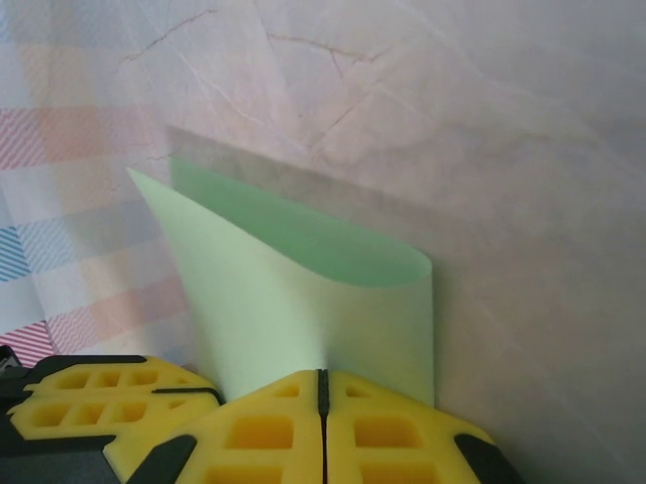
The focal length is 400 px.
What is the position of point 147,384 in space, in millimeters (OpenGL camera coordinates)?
(-67, -56, -155)

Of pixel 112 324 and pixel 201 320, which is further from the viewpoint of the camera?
pixel 112 324

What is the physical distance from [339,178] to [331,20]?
0.085 feet

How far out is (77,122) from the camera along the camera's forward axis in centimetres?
18.7

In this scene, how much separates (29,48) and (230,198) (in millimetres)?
196

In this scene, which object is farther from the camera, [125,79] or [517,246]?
[125,79]

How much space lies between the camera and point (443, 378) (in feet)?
0.224

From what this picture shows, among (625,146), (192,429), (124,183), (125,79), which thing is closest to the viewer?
(625,146)

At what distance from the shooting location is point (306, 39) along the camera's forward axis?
69mm

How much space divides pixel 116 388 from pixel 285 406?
9.9 centimetres

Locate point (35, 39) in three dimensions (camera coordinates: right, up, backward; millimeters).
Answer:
(-142, 103, -198)

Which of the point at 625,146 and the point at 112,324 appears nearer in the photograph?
the point at 625,146

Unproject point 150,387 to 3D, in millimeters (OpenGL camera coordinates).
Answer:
(-61, -53, -144)

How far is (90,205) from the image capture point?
0.213m

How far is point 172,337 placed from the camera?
174 mm

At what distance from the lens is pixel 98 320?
0.294m

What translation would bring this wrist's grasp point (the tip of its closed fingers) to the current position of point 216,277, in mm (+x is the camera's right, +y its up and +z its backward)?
(-33, 24, -30)

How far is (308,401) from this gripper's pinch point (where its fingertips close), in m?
0.020

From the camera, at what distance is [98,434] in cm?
12.1

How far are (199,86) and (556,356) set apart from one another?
0.094 metres

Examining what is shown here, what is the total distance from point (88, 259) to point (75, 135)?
0.096 metres

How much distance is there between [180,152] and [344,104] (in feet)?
0.221

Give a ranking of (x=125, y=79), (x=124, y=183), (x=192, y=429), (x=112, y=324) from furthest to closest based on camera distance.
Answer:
(x=112, y=324) > (x=124, y=183) > (x=125, y=79) > (x=192, y=429)

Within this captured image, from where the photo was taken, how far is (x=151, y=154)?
0.132 m

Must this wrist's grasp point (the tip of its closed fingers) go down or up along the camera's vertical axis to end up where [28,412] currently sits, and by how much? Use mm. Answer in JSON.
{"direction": "down", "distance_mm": 19}

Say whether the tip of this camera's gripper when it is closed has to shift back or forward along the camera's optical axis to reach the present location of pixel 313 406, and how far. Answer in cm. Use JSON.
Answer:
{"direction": "back", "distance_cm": 2.1}

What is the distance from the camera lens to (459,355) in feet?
0.211
